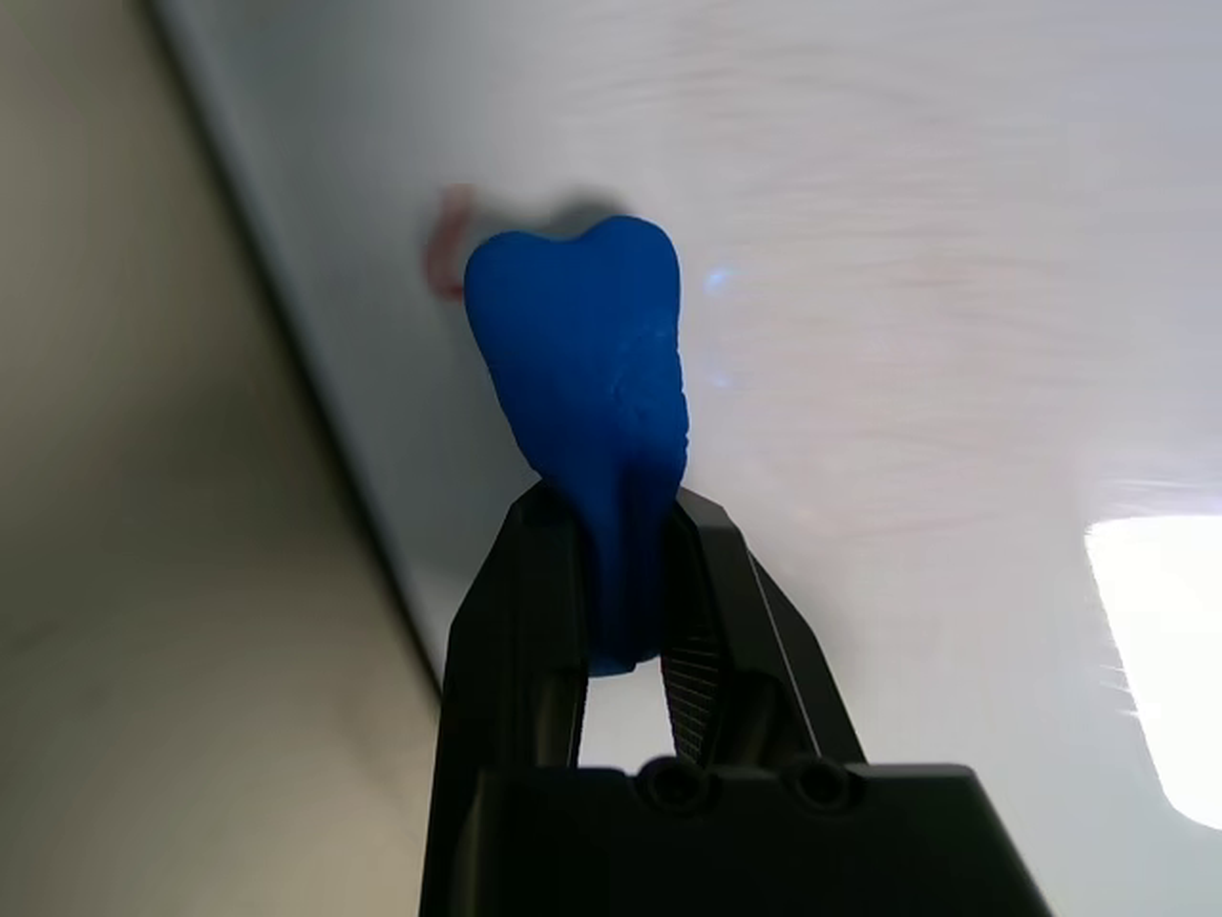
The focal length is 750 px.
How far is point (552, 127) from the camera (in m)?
0.128
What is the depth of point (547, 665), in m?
0.085
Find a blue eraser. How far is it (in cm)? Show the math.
Pixel: (575, 316)
Endpoints: (565, 241), (631, 670)
Apparent span = sqrt((631 - 565)^2 + (670 - 241)^2) = 434 px
Physical span ≈ 6.8 cm
Depth = focal length * physical span / apparent span = 750 * 6.8 / 434 = 11.8 cm
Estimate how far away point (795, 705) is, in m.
0.086
